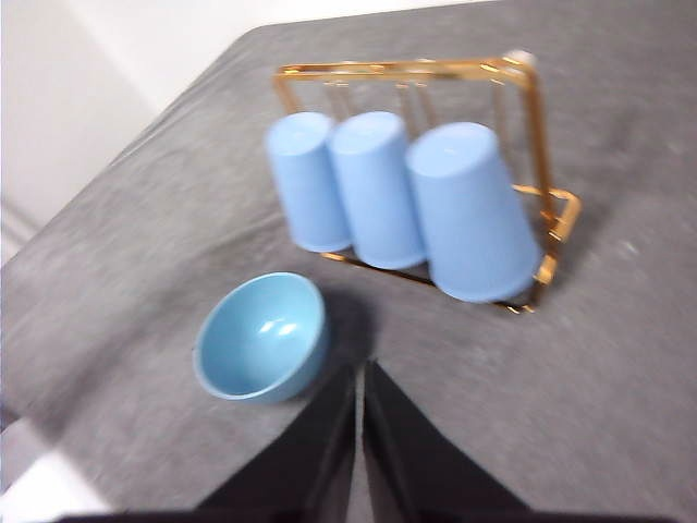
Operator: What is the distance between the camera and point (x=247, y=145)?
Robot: 72.6cm
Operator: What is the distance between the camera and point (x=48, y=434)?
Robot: 51.0cm
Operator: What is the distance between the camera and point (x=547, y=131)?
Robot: 50.1cm
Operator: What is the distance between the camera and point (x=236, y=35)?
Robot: 100.9cm
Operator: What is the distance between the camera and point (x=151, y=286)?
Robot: 60.2cm
